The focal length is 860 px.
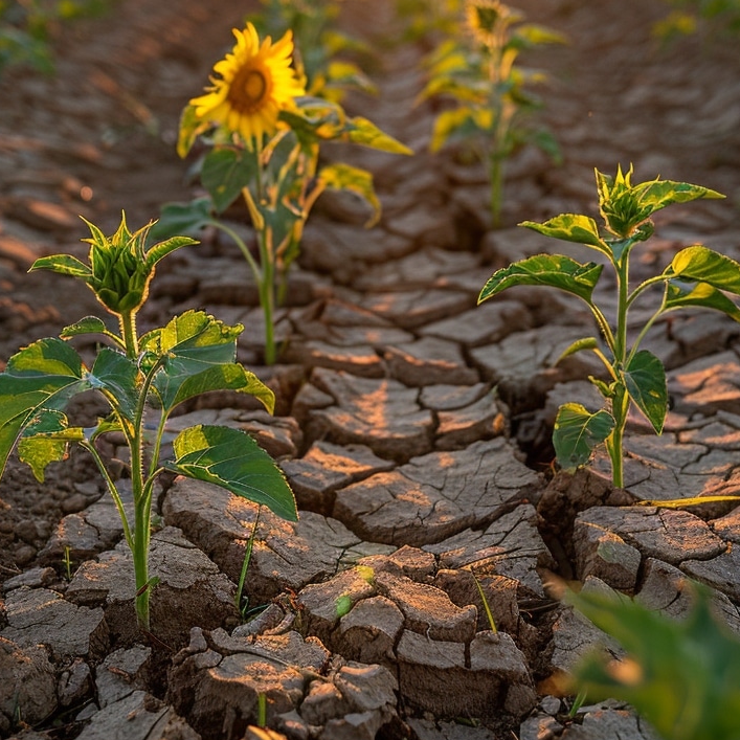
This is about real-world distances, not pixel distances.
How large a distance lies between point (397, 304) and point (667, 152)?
2.89m

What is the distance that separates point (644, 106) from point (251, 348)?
15.5 ft

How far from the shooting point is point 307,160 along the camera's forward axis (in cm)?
318

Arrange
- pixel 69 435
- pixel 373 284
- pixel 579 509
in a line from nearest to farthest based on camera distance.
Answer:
pixel 69 435, pixel 579 509, pixel 373 284

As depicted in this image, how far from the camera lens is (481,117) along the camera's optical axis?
13.5 feet

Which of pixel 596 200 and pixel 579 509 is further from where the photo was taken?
pixel 596 200

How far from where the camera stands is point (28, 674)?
1816mm

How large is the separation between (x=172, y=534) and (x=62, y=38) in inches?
282

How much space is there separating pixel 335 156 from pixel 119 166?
1350mm

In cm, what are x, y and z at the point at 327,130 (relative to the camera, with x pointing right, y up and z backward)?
(-14, 79, -281)

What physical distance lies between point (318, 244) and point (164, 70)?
14.5 ft

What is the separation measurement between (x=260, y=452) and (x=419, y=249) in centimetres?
257

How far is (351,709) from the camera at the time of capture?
1681 millimetres

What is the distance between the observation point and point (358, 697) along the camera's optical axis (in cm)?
170

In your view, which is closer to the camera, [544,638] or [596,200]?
[544,638]

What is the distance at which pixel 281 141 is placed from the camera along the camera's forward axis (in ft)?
10.1

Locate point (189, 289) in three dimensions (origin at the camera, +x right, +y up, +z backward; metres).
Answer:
(-0.78, 0.35, -3.73)

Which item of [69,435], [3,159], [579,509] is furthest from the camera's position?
[3,159]

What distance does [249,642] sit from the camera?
1.86 m

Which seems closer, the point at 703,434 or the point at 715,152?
the point at 703,434

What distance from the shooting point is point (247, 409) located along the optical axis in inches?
113

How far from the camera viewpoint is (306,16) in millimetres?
3761

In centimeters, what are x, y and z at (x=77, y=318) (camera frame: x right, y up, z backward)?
(-120, 21, -353)
